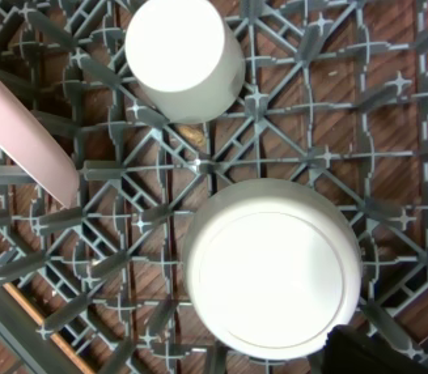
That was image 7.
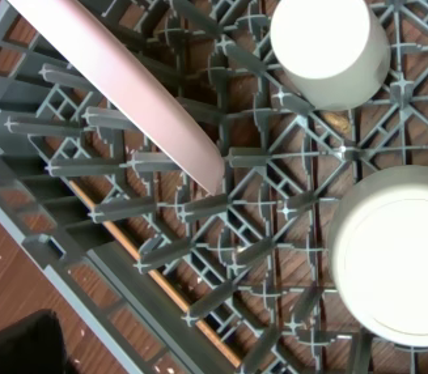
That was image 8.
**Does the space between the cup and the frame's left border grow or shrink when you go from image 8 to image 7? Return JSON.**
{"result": "shrink"}

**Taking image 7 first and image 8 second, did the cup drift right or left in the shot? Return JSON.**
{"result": "right"}

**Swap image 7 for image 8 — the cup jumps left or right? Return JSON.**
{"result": "right"}

